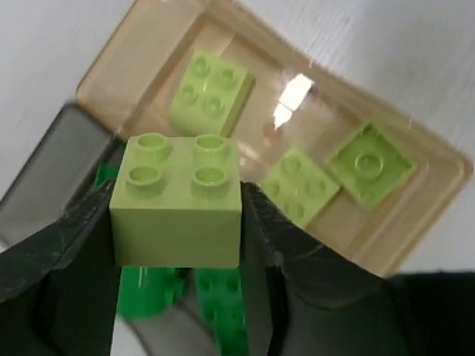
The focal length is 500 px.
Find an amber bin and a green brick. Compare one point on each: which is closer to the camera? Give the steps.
Amber bin: at (304, 106), depth ≈ 27.1 cm
Green brick: at (176, 194), depth ≈ 12.0 cm
Depths: 12.0 < 27.1
Closer: green brick
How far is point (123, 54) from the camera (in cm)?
29.9
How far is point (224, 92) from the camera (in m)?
0.260
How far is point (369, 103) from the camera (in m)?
0.262
